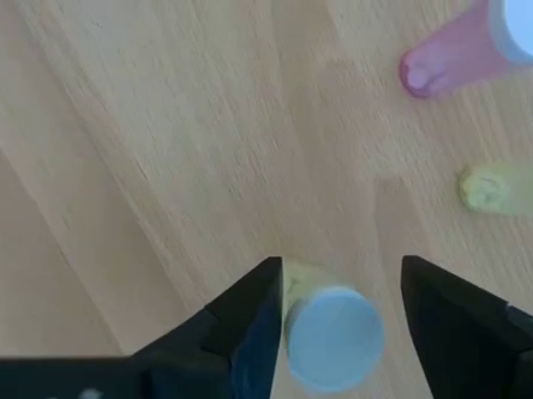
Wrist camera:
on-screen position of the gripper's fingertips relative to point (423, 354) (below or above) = above
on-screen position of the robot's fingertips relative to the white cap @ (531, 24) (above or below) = below
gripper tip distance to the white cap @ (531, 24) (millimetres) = 89
